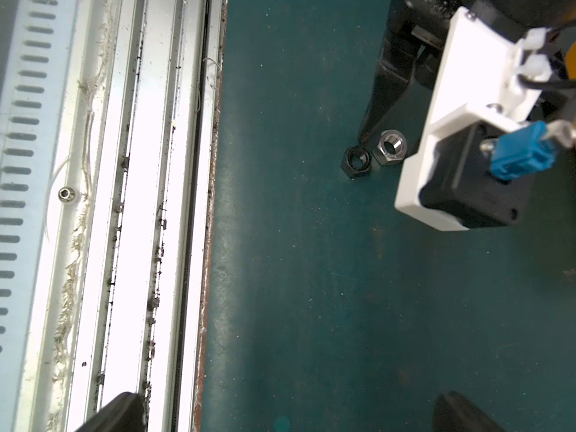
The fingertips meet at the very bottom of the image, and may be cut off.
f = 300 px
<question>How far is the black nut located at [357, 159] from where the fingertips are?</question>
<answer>20.2 cm</answer>
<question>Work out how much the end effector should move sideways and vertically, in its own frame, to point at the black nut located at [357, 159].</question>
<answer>5.8 cm to the right, 3.0 cm up</answer>
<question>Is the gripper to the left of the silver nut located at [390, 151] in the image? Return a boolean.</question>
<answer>true</answer>
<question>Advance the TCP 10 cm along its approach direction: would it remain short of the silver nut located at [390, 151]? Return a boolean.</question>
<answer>true</answer>
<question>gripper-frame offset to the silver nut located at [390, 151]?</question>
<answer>8.7 cm to the right, 3.4 cm up, 19.9 cm forward</answer>
